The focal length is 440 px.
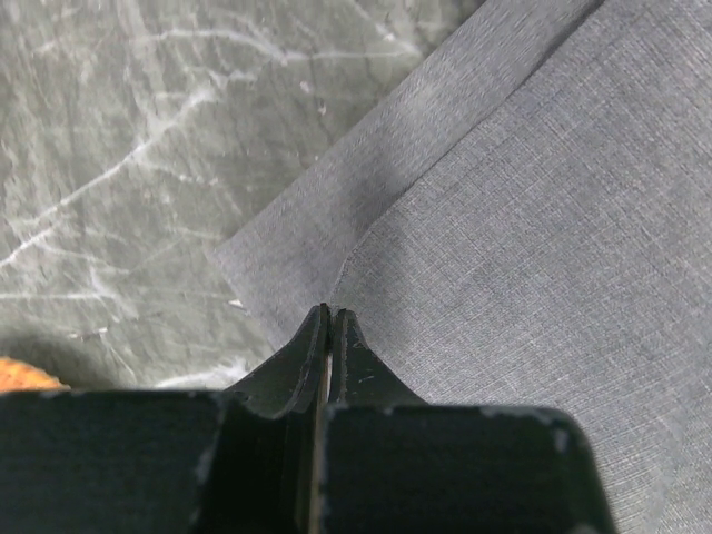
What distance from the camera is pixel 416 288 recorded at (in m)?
0.178

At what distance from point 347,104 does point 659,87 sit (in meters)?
0.104

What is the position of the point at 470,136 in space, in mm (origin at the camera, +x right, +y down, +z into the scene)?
(42, -49, 159)

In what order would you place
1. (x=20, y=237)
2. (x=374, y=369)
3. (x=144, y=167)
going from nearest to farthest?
(x=374, y=369) → (x=144, y=167) → (x=20, y=237)

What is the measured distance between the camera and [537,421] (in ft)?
0.107

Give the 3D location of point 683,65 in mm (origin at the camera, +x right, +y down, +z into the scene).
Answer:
(101, -63, 132)

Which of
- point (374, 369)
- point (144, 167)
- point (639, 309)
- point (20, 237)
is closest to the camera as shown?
point (374, 369)

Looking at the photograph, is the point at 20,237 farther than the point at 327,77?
Yes

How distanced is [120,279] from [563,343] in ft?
0.684

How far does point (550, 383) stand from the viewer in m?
0.167

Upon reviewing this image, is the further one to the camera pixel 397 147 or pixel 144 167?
pixel 144 167

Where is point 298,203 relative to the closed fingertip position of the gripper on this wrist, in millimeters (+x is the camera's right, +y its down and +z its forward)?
(-17, -45, 27)

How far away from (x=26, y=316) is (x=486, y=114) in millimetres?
269

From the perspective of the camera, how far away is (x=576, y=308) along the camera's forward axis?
0.159 meters

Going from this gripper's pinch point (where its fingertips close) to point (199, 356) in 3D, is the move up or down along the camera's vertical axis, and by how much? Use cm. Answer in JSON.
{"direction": "down", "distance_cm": 2.6}

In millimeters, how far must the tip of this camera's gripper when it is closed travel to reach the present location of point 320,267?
43

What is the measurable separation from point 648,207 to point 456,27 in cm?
9.0

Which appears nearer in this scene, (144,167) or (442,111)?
(442,111)

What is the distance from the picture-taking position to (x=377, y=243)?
0.588 feet

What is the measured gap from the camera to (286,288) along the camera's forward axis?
19.0 cm

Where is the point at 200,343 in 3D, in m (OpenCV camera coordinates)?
(-0.076, 0.037, 0.216)

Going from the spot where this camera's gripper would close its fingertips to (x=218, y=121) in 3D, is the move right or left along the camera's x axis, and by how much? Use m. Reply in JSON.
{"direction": "left", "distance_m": 0.052}

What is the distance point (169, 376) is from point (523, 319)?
0.177 metres

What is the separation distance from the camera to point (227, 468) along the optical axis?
38mm

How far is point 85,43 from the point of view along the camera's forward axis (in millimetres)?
196

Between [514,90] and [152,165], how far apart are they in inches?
6.21

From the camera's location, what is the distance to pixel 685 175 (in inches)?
5.52
